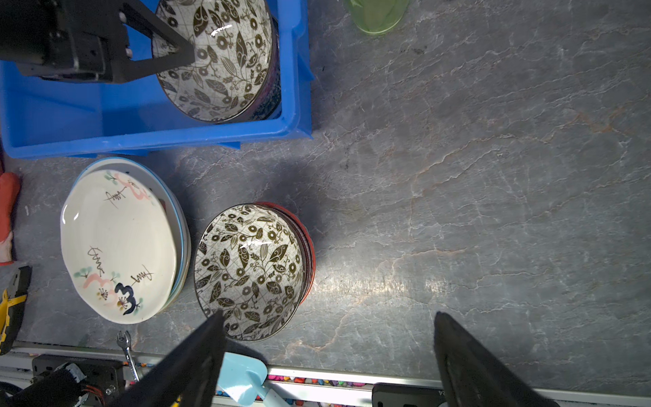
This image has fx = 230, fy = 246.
The cream floral plate seen at (249, 270) has a width of 11.0 cm.
Measured from the camera, the closer of the cream floral plate seen at (249, 270) and the blue bin is the cream floral plate.
The 3D distance between the cream floral plate seen at (249, 270) and the blue bin seen at (59, 119) comes to 32.5 cm.
